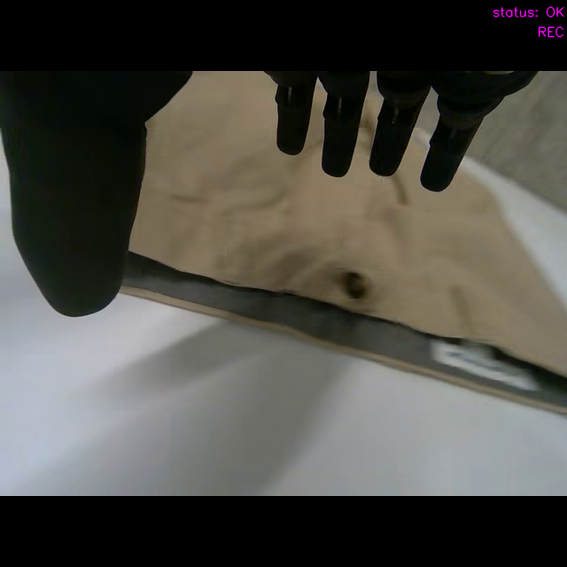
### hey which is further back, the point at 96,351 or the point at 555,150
the point at 555,150

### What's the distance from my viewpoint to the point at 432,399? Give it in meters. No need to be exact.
about 0.20 metres

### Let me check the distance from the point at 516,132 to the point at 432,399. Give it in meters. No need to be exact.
about 0.62 metres

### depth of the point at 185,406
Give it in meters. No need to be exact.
about 0.16 metres

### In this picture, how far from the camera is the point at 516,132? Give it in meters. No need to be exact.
about 0.61 metres

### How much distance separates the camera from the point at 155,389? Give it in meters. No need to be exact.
about 0.16 metres

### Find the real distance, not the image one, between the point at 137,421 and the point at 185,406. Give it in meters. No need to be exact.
about 0.02 metres

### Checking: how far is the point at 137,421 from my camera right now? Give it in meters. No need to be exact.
about 0.15 metres

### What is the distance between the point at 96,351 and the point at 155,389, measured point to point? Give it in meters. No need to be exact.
about 0.03 metres

